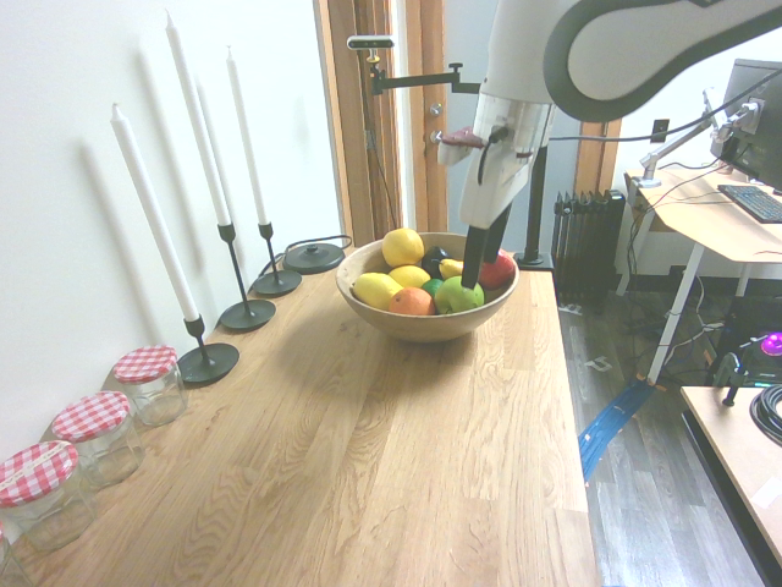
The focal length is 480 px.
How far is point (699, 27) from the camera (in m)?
0.364
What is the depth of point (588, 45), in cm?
38.6
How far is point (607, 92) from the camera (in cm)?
39.6
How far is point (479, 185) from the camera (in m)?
0.503
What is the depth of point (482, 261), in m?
0.588
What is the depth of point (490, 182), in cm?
49.8
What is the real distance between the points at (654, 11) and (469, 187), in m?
0.211
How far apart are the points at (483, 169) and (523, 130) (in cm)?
7.5
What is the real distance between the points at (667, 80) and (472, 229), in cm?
24.0
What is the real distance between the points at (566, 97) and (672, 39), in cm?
8.4
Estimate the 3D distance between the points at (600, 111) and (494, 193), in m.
0.126
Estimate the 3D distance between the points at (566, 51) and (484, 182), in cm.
14.1
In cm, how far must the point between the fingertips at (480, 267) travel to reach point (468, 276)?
4.9
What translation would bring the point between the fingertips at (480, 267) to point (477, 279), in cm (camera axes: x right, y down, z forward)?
-1.3, 1.8, -4.4
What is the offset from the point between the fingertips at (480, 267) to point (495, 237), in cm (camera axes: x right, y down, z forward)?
2.3, -4.1, 1.6
